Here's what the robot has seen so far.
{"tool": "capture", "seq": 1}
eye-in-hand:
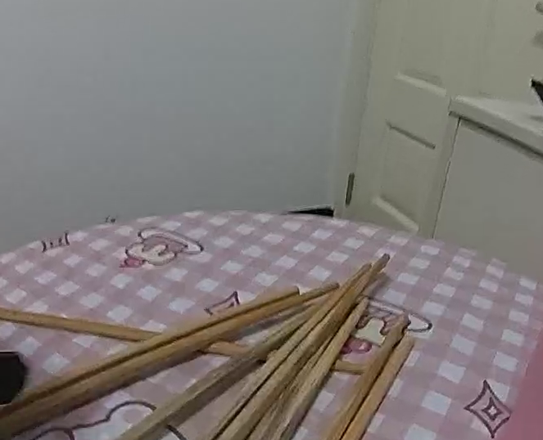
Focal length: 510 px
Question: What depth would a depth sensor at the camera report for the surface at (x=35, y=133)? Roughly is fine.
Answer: 139 cm

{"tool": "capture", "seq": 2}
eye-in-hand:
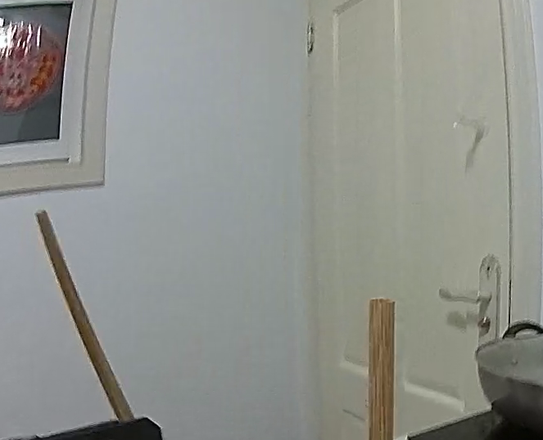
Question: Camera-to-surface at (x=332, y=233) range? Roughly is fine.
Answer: 160 cm

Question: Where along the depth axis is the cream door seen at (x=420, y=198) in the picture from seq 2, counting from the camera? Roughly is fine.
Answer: 122 cm

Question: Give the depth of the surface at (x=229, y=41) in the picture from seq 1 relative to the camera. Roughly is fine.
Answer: 149 cm

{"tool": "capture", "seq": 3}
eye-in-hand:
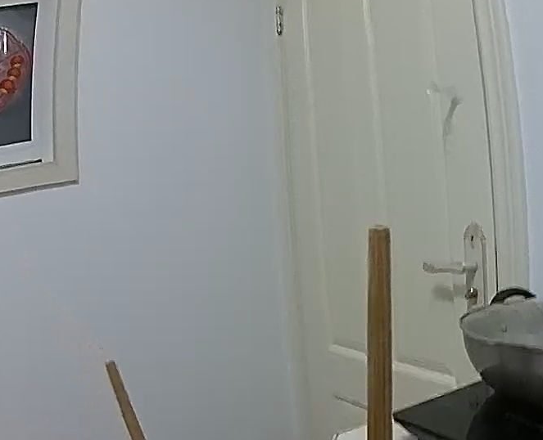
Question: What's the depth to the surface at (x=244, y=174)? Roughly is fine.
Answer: 173 cm

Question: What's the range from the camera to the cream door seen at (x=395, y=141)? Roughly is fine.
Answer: 121 cm

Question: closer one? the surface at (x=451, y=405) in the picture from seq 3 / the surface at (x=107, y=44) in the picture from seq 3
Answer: the surface at (x=451, y=405) in the picture from seq 3

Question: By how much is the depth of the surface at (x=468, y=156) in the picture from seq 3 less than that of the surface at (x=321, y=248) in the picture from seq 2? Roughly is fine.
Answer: 66 cm

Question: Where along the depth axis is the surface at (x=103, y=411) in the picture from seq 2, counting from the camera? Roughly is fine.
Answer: 149 cm

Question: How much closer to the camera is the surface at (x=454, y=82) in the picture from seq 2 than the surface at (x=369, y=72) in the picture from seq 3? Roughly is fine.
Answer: 18 cm

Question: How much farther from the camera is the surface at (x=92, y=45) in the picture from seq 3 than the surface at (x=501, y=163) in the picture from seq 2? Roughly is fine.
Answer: 56 cm

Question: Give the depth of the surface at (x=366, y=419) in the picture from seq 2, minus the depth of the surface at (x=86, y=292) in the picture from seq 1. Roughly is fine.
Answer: 115 cm

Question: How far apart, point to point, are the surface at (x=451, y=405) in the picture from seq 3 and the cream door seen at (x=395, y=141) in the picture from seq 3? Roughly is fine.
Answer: 77 cm

